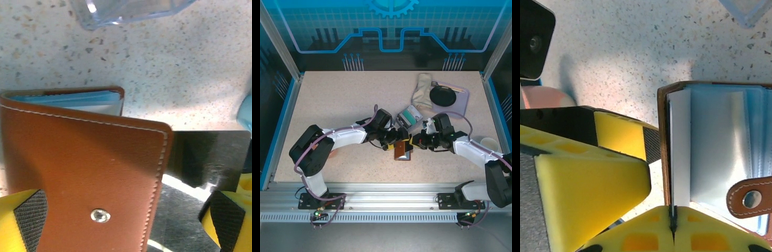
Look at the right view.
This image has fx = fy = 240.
- shallower of the spot at (x=551, y=154) and the spot at (x=733, y=153): the spot at (x=551, y=154)
- depth reading for the spot at (x=561, y=15): 41.4 centimetres
- 3D distance between the spot at (x=561, y=15) and the spot at (x=647, y=48): 26.2 centimetres
- the spot at (x=550, y=116) depth: 16.6 centimetres
- range to the spot at (x=647, y=48): 22.5 centimetres
- Distance (the spot at (x=550, y=116), the spot at (x=638, y=200)): 10.3 centimetres
- point-to-point distance the spot at (x=551, y=154)–the spot at (x=733, y=153): 10.3 centimetres
